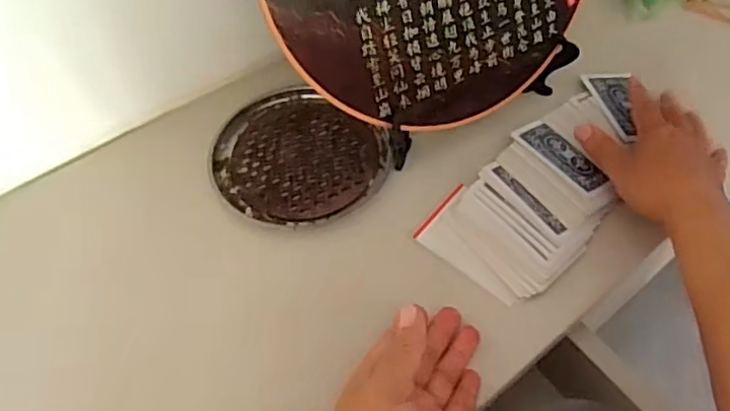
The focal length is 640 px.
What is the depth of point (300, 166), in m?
0.51
